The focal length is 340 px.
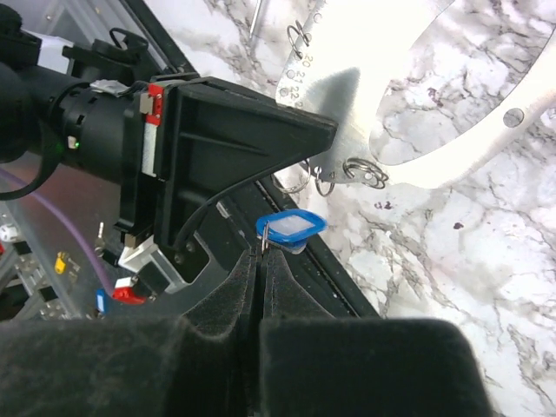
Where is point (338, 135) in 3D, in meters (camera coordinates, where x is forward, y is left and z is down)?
(0.184, -0.031, -0.041)

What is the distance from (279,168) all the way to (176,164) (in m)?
0.06

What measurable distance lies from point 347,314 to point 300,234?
1.057ft

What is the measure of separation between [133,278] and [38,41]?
17.6cm

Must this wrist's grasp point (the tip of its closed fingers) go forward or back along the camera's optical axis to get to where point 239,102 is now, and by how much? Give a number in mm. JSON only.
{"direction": "forward", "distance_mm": 23}

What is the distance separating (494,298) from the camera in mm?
373

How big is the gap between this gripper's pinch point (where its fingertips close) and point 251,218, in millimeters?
341

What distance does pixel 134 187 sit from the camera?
0.19m

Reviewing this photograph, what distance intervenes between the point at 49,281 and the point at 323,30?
0.77 meters

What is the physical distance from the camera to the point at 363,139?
0.18m

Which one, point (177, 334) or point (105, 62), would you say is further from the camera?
point (105, 62)

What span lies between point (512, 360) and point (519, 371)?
0.01m

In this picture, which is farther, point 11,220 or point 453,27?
point 11,220

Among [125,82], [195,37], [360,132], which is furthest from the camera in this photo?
[195,37]

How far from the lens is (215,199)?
198 millimetres

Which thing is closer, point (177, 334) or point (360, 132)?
point (177, 334)

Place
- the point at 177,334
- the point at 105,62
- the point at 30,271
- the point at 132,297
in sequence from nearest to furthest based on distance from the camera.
the point at 177,334 → the point at 132,297 → the point at 105,62 → the point at 30,271

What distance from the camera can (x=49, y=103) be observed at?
0.20 meters

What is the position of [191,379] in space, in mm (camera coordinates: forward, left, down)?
(41, 11, 20)

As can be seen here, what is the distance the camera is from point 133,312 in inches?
23.98

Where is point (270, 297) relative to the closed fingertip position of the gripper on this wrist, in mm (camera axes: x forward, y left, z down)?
(-61, -3, 3)

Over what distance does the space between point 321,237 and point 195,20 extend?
0.36m

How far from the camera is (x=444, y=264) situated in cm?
39.0

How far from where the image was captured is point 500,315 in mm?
372

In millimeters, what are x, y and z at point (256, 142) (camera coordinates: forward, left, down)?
(184, 13, -37)

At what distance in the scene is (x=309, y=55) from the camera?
0.564 ft

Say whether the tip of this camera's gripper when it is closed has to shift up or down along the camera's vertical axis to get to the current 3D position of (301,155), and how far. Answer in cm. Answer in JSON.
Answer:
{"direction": "up", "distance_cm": 4.9}
